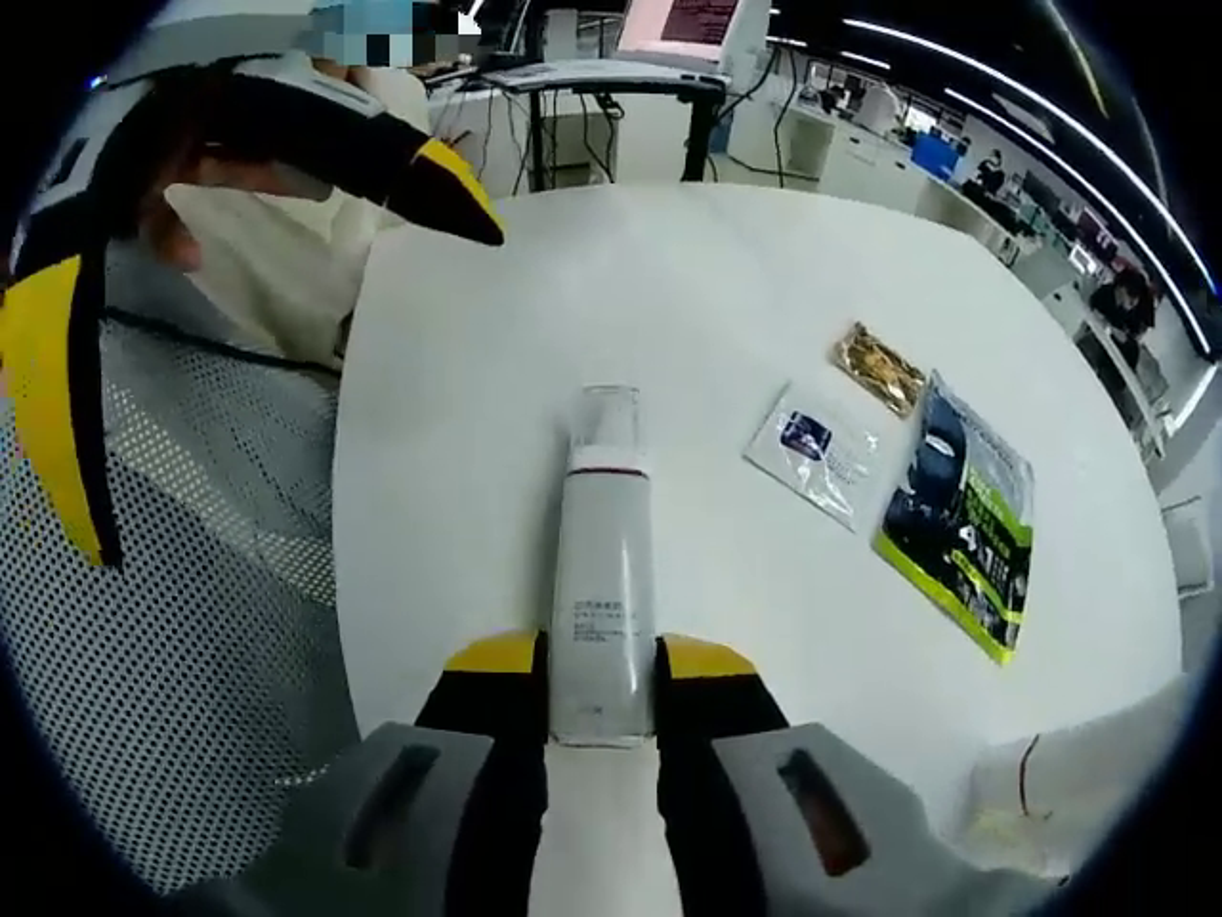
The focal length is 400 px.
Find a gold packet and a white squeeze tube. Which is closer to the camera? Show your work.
Gold packet: pixel (881, 371), depth ≈ 20.8 cm
White squeeze tube: pixel (600, 640), depth ≈ 9.8 cm
Compare the depths: 9.8 < 20.8
Answer: white squeeze tube
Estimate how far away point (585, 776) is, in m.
0.101
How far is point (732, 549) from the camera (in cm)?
14.8
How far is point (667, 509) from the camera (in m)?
0.157
